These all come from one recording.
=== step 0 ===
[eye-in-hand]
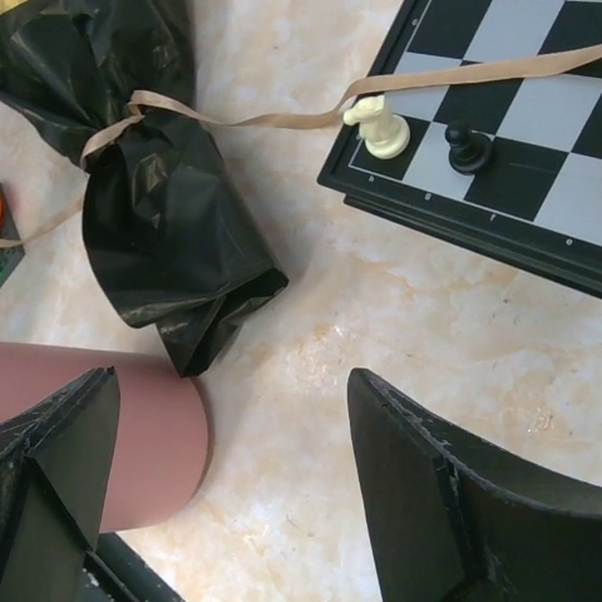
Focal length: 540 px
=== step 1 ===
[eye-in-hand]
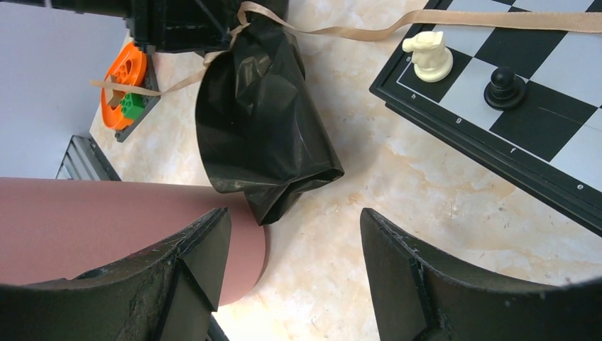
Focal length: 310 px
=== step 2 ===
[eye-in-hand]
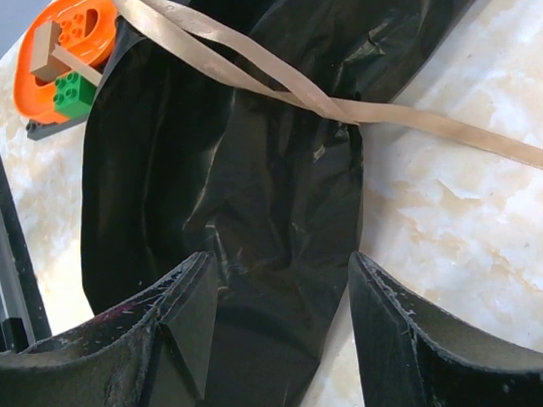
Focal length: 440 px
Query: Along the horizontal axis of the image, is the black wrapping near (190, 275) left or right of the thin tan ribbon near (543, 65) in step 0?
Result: Left
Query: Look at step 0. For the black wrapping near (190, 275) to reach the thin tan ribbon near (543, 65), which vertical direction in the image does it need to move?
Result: Up
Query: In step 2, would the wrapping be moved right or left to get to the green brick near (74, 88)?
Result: Left
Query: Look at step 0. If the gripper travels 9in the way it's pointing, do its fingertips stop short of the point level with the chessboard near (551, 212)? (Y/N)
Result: N
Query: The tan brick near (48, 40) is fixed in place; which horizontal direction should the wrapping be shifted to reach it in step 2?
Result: Left
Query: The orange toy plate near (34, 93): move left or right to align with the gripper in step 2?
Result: Right
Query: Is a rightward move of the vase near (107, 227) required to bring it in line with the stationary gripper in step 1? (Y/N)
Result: Y
